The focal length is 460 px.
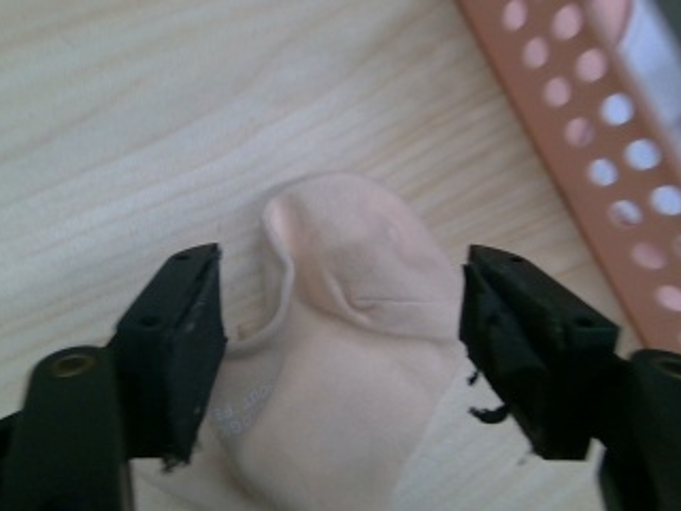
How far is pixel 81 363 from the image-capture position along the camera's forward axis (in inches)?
2.57

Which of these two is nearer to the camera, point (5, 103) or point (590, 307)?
point (590, 307)

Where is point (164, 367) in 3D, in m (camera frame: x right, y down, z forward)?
(-0.026, 0.017, 0.067)

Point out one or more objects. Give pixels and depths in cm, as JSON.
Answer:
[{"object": "basket wall", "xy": [599, 192], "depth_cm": 15.9}, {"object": "garment", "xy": [364, 320], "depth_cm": 15.1}]

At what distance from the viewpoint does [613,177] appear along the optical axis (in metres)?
0.155

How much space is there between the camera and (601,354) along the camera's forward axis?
72mm

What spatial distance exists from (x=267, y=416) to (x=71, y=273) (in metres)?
0.075

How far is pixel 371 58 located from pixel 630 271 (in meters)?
0.116

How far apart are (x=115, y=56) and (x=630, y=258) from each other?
18.5 centimetres

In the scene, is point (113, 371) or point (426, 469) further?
point (426, 469)

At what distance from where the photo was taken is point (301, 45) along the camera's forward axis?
0.166 m

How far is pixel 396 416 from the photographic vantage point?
0.151 meters

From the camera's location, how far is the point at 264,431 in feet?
0.458

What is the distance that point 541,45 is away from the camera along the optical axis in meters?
0.153

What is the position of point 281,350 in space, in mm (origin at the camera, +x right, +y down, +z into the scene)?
(-19, 30, 146)

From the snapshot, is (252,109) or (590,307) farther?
(252,109)

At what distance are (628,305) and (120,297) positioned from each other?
0.567 feet

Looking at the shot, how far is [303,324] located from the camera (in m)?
0.149
